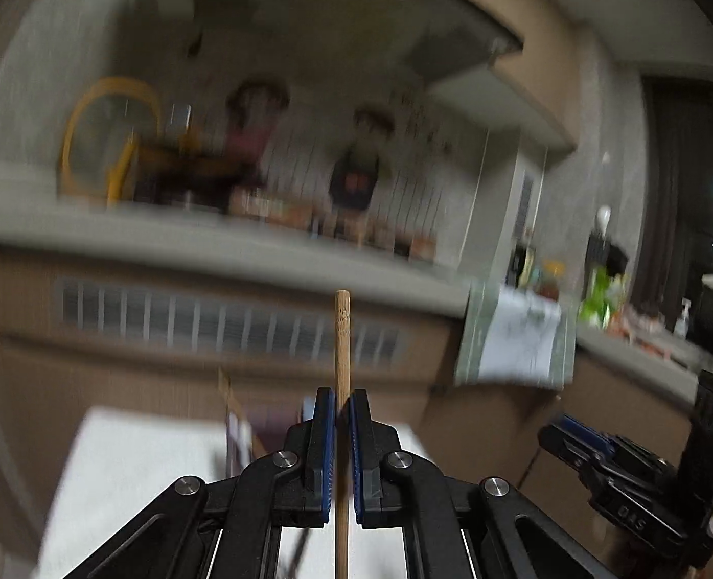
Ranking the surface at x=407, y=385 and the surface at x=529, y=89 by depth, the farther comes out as the surface at x=529, y=89.
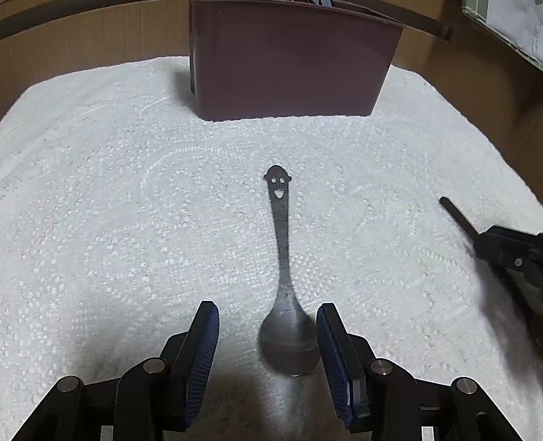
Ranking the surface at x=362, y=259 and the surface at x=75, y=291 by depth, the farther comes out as the surface at x=362, y=259.
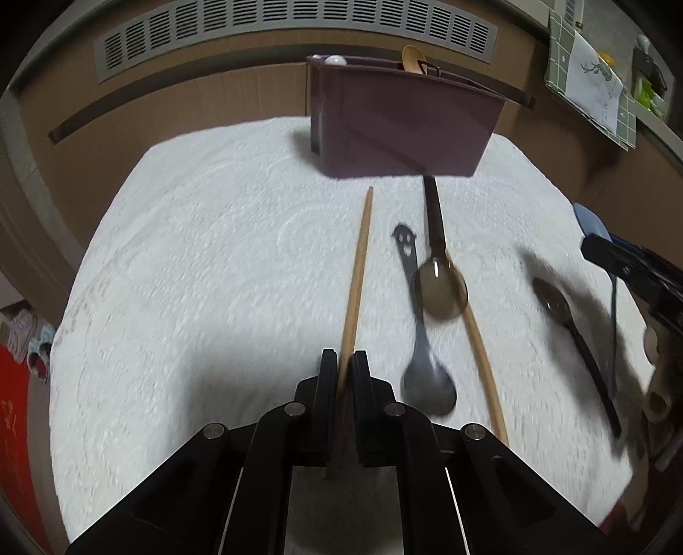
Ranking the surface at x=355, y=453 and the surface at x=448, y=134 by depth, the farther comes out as the surface at x=448, y=134.
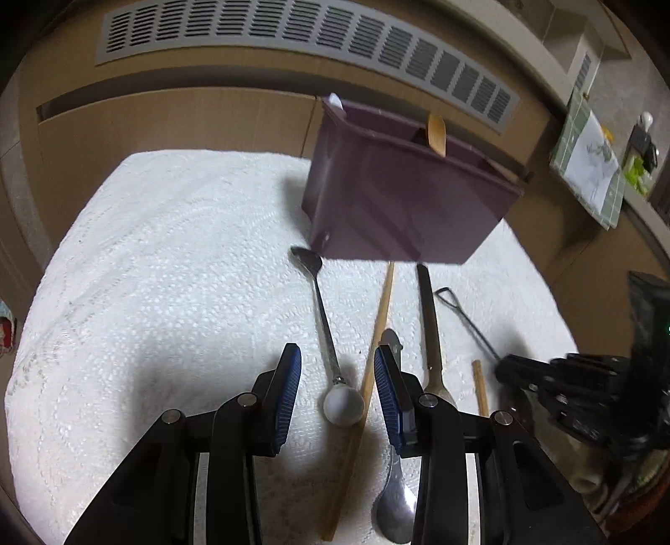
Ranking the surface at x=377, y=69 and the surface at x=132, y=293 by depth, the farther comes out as the surface at x=377, y=69.
